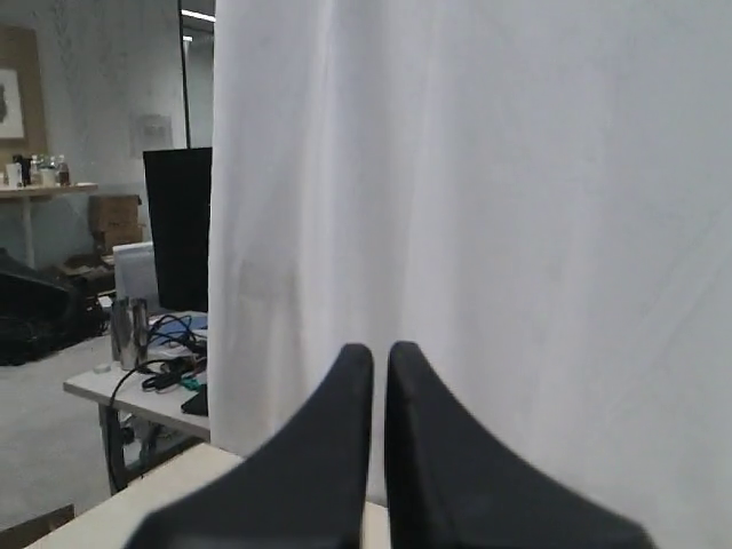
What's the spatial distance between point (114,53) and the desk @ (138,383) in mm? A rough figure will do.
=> 3439 millimeters
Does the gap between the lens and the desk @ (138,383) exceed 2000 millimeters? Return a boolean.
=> false
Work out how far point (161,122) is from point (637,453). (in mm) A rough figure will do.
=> 4254 millimeters
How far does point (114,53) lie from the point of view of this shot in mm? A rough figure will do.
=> 4017 millimeters
